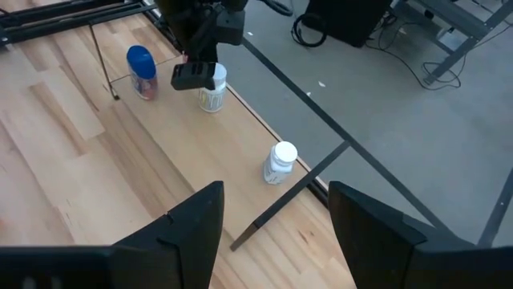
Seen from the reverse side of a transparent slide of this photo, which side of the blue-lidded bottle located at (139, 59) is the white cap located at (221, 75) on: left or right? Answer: left
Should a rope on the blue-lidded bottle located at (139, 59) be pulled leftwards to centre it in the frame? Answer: no
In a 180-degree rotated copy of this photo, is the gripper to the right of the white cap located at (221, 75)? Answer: no
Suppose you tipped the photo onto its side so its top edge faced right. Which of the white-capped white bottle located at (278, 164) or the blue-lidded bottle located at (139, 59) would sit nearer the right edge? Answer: the blue-lidded bottle
